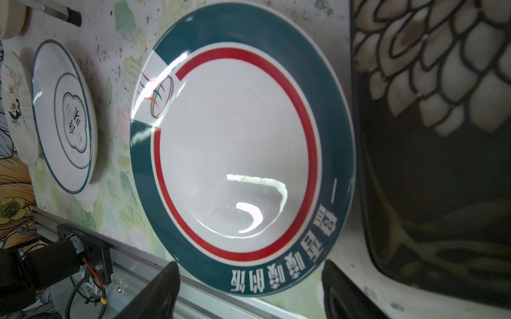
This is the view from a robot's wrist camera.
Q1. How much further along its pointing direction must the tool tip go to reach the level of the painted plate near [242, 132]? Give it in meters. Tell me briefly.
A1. Roughly 0.077 m.

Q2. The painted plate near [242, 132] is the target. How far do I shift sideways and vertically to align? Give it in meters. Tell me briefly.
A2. The move is 0.005 m to the left and 0.048 m up.

